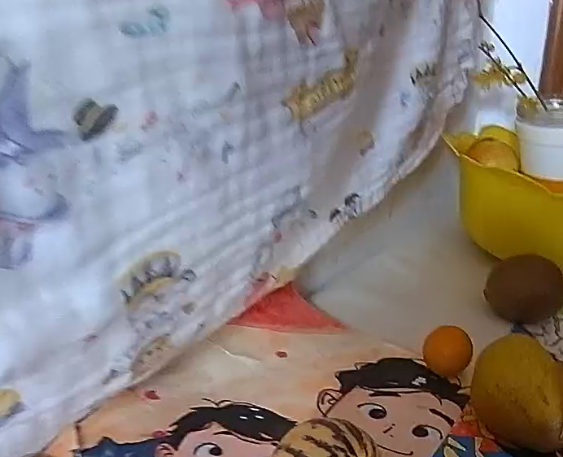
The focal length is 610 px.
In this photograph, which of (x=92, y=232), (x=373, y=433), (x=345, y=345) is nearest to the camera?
(x=92, y=232)

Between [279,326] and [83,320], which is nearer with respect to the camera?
[83,320]

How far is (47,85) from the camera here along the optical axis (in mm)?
182

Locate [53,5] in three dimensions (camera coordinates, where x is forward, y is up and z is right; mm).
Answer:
(174, 74, -71)

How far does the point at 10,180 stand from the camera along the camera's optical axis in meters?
0.180

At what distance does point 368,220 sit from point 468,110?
207mm

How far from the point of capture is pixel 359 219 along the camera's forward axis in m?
0.504

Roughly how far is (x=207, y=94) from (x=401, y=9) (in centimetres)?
24.2

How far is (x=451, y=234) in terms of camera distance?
1.899ft

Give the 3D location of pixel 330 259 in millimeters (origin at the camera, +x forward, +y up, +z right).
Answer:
(475, -24, 39)

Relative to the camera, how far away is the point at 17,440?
21.0 centimetres

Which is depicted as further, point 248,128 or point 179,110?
point 248,128

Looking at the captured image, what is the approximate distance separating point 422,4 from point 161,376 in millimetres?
328

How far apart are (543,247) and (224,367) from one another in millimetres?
298

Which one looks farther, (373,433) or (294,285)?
(294,285)

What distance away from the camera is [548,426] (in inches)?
11.22

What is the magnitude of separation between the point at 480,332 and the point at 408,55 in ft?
0.700

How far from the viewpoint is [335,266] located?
1.581 ft

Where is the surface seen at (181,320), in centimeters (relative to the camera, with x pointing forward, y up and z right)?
(27.7, -4.2, -4.7)

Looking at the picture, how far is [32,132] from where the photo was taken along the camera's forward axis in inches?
7.19

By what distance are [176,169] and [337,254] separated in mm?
262

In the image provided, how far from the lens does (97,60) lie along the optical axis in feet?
0.637

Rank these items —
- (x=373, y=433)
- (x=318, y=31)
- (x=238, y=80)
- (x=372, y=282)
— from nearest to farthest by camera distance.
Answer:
1. (x=238, y=80)
2. (x=318, y=31)
3. (x=373, y=433)
4. (x=372, y=282)
